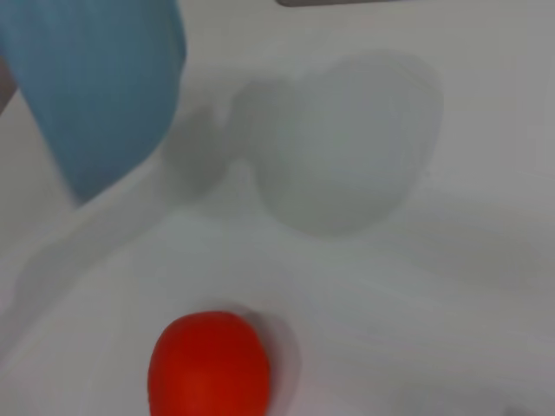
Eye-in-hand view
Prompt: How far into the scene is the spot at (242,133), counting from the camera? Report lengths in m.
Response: 0.437

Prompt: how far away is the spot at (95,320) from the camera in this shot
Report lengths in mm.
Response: 425

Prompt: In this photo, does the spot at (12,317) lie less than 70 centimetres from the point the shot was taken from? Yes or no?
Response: Yes

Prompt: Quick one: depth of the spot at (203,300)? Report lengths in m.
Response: 0.374

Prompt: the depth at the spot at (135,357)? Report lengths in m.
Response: 0.383

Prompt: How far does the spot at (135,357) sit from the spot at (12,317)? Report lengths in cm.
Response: 17.6

